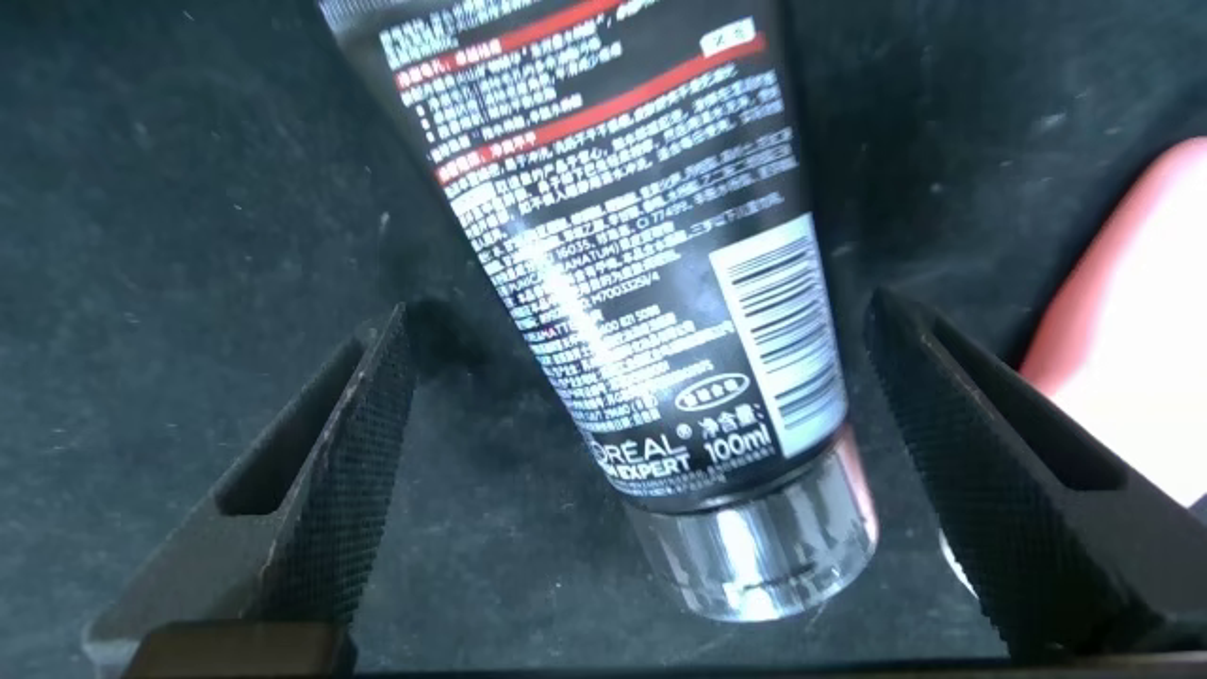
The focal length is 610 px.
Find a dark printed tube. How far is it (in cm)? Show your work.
Pixel: (623, 227)
Endpoints: (519, 332), (798, 164)
Apparent span = √((798 − 519)² + (332 − 164)²) = 326 px
Physical span ≈ 5.3 cm
Depth = focal length × physical span / apparent span = 610 × 5.3 / 326 = 9.9 cm
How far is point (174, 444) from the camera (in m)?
0.138
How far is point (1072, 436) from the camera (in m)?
0.080
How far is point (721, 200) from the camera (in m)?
0.093
